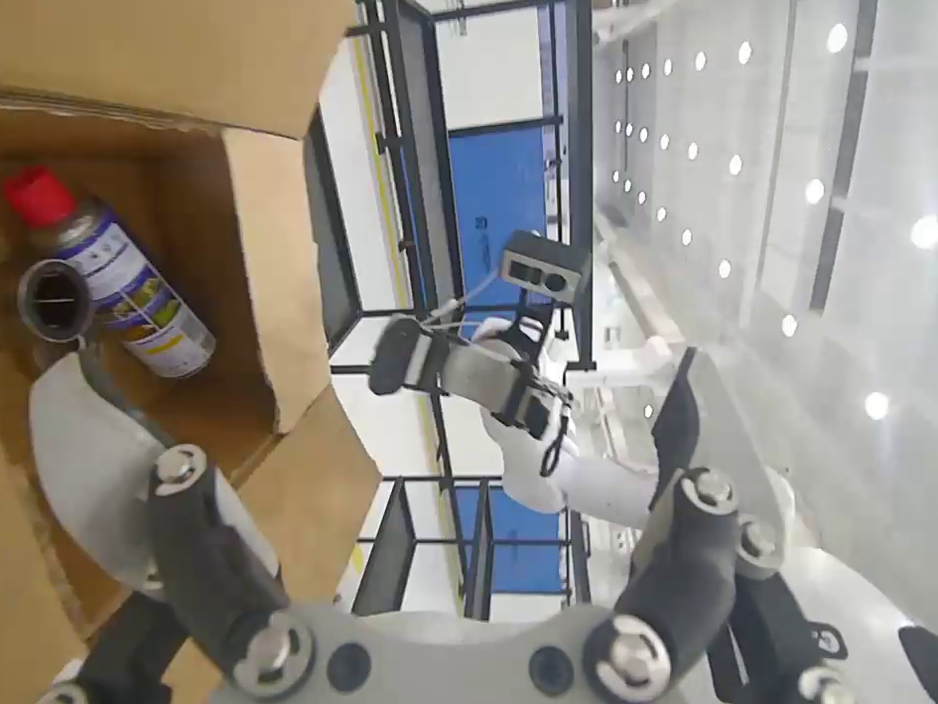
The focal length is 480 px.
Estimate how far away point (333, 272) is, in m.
1.39
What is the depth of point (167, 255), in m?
0.43
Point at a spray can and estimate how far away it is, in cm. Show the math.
Location: (133, 301)
Opposite edges: (26, 169), (191, 373)
Apparent size = √((191 − 26)² + (373 − 169)²) = 262 px
Physical size ≈ 19.8 cm
Depth = focal length × physical size ÷ apparent size = 480 × 19.8 ÷ 262 = 36.3 cm
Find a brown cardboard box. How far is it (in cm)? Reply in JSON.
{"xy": [115, 17], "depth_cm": 18.2}
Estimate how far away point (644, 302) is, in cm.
652.3
